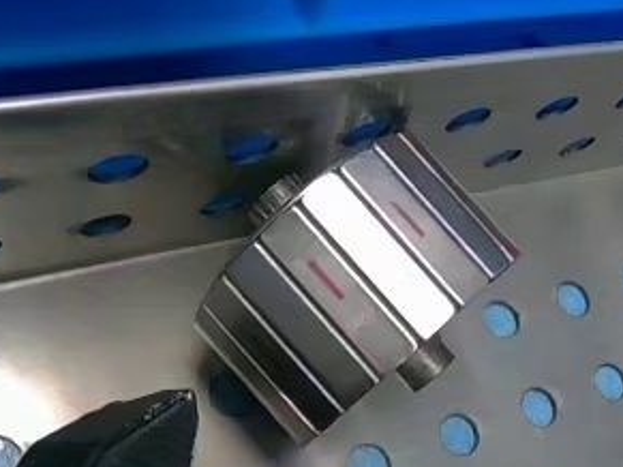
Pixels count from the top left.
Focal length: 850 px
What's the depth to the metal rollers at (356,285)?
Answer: About 106 mm.
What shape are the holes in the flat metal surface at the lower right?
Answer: They are round.
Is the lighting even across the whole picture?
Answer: No, there are bright glares on some of the metal surfaces and darker shadows elsewhere.
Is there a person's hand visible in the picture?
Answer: No, there is no hand in view.
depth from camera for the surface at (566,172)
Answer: About 160 mm.
